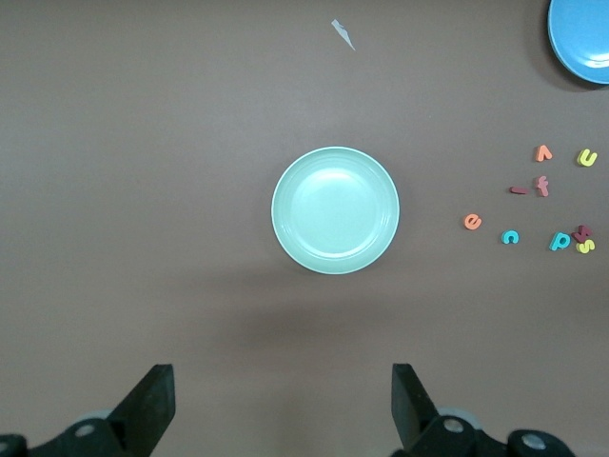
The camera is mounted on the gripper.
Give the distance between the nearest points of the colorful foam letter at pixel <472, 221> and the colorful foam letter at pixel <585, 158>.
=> 18 cm
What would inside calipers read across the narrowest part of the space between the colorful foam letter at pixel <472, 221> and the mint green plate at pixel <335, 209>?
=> 11 cm
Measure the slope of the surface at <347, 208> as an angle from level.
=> 1 deg
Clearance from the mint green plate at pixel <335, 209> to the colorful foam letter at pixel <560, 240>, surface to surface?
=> 26 cm
